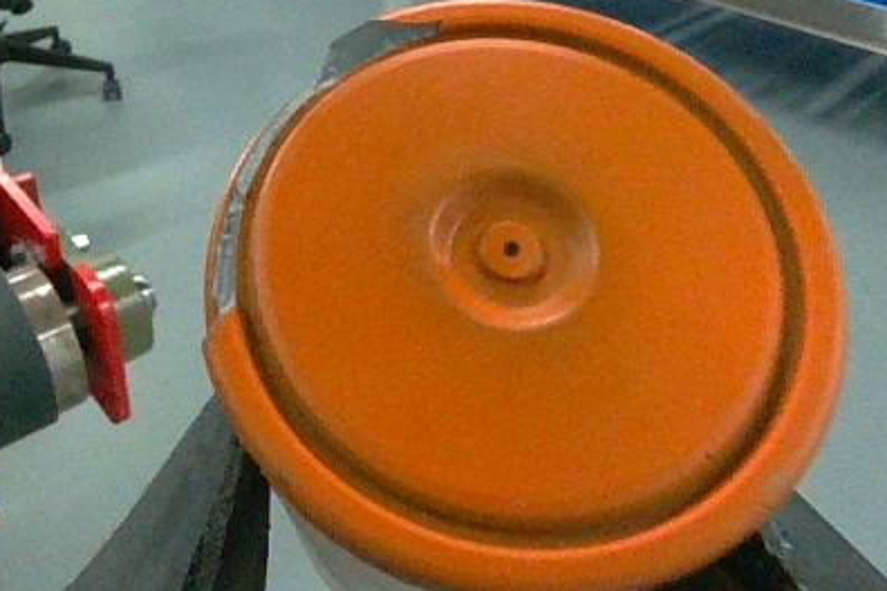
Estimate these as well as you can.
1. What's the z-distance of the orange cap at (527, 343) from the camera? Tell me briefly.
The range from the camera to the orange cap at (527, 343) is 0.064 metres.
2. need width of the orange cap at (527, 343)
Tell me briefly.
In reality, the orange cap at (527, 343) is 0.045 metres wide.
